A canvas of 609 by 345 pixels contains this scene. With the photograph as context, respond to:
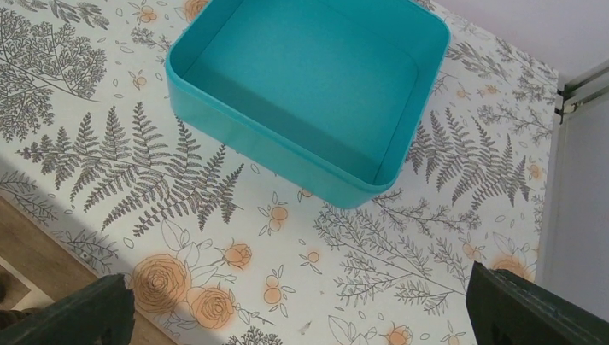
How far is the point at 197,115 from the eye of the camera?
272 mm

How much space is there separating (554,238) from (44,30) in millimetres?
529

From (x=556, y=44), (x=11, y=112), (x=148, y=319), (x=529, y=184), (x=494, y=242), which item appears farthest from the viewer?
(x=556, y=44)

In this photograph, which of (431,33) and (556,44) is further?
(556,44)

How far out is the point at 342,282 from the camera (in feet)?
0.940

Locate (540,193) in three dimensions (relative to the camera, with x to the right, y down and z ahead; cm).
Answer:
(23.4, 2.1, 36.4)

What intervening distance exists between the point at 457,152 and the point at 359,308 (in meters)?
0.178

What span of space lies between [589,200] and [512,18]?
21.4 cm

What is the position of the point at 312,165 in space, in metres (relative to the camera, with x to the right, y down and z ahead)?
(0.005, -0.005, 0.257)

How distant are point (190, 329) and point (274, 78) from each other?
0.211m

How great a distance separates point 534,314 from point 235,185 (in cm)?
23.9

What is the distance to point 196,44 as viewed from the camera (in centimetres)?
28.5

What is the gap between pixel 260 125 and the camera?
245mm

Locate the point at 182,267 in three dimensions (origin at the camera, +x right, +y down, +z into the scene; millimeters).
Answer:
(-87, 67, 260)

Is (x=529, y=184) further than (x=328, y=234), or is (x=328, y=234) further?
(x=529, y=184)

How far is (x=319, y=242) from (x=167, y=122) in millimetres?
154

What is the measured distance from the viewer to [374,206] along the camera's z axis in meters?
0.314

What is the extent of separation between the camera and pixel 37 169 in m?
0.254

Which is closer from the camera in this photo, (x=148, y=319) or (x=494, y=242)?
(x=148, y=319)

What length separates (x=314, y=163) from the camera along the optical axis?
25.2cm

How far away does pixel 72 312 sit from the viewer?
0.073 m

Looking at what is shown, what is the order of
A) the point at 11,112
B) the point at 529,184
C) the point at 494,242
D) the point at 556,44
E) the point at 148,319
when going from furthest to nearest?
the point at 556,44, the point at 529,184, the point at 494,242, the point at 11,112, the point at 148,319

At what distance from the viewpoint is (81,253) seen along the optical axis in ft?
0.802
